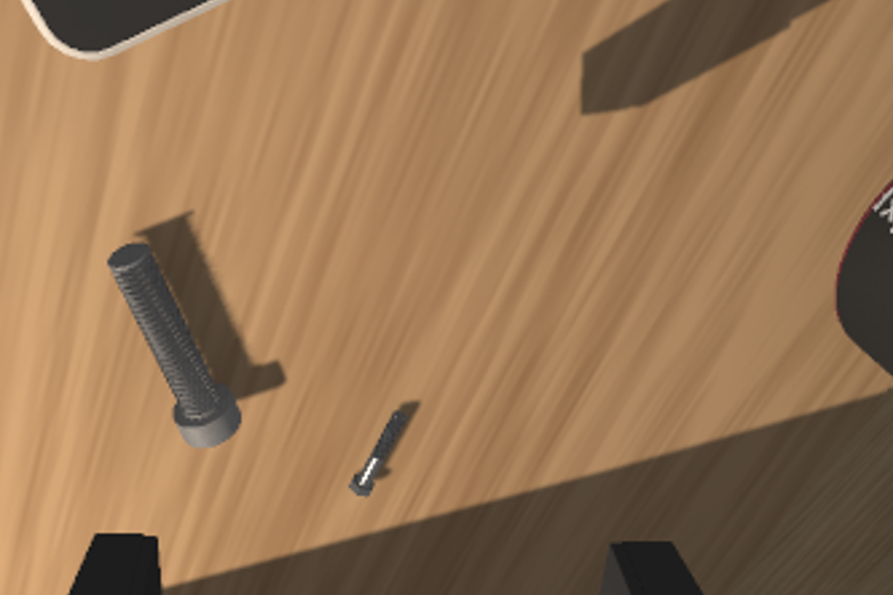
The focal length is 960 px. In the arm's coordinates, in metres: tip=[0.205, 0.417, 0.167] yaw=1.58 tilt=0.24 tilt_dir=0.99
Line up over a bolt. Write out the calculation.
Bolt: at (175, 349)
Where the gripper would land: (282, 261)
Offset right in the image ≈ -0.026 m
Offset up in the image ≈ -0.014 m
Image right, in the arm's axes = (cos(yaw), sin(yaw)) = (cos(1.58), sin(1.58)) = (-0.009, 1.000)
Image up, in the arm's axes = (-sin(yaw), cos(yaw)) = (-1.000, -0.009)
Move = offset right * image right + offset up * image up = -0.026 * (-0.009, 1.000) + (-0.014) * (-1.000, -0.009) = (0.014, -0.026) m
Goal = tip + move = (0.205, 0.417) + (0.014, -0.026) = (0.219, 0.391) m
Length of the move = sqrt(0.014^2 + (-0.026)^2) = 0.030 m
Lined up already (within 0.02 m)? 0.030 >= 0.02, so no
